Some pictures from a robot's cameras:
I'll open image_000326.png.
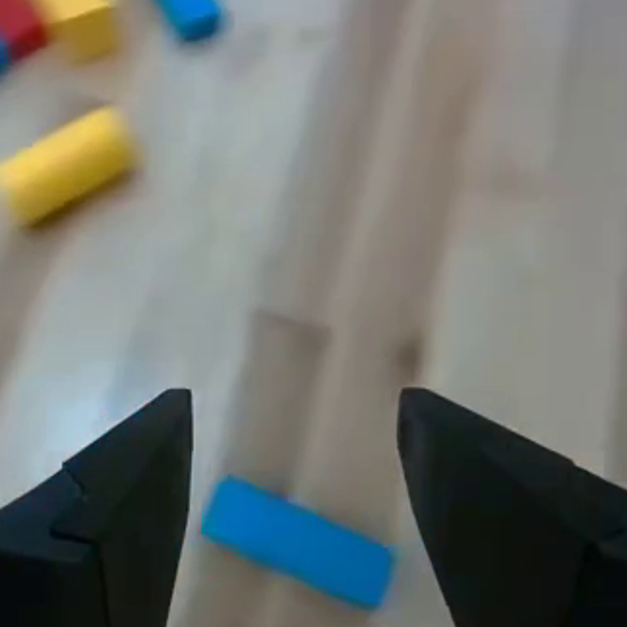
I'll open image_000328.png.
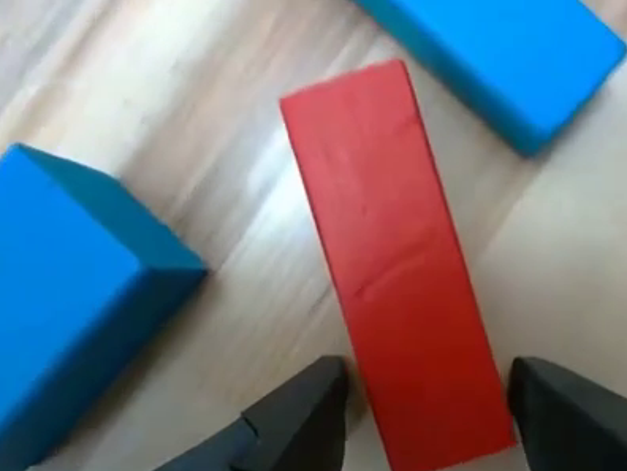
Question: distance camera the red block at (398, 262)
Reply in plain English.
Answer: The z-distance from the camera to the red block at (398, 262) is 88 mm.

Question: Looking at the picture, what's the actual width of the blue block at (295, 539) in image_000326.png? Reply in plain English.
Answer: To grasp the blue block at (295, 539) in image_000326.png, the gripper must open about 25 mm.

